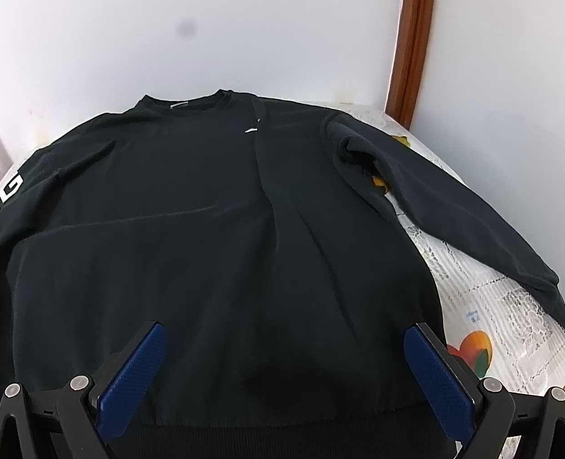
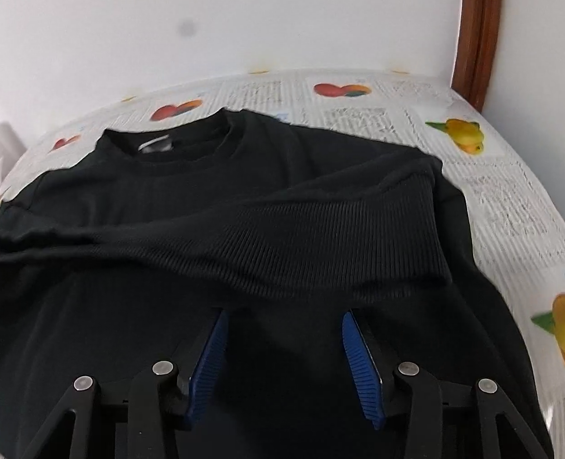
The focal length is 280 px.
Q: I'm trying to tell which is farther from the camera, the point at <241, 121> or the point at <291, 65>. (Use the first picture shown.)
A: The point at <291, 65>.
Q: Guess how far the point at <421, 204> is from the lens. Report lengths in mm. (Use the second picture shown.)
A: Around 153 mm.
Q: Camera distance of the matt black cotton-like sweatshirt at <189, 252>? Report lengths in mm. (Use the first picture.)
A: Around 250 mm.
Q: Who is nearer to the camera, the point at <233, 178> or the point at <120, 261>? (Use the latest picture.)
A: The point at <120, 261>.
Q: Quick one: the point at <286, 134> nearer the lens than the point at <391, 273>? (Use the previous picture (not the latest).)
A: No.
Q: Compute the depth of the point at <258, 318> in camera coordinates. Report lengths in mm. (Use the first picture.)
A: Around 210 mm.
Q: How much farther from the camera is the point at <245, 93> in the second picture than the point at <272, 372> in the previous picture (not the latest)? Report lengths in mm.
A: 189 mm.
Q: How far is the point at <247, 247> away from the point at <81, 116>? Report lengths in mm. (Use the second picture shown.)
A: Around 559 mm.
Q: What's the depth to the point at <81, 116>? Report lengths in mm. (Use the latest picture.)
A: Around 440 mm.
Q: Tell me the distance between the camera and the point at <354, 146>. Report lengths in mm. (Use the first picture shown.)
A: Around 327 mm.
